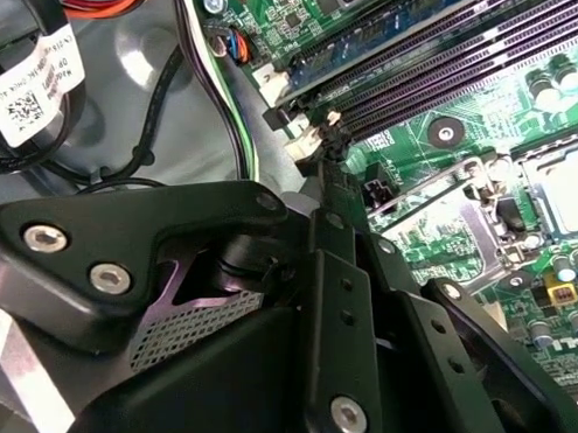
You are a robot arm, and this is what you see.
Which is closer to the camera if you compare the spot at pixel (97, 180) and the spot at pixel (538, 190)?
The spot at pixel (538, 190)
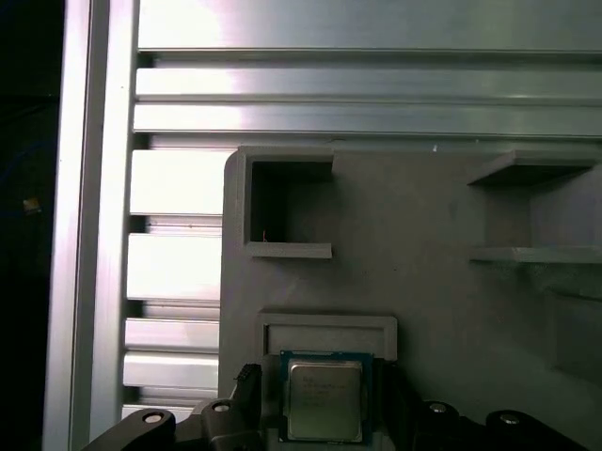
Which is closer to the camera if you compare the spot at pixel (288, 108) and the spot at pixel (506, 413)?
The spot at pixel (506, 413)
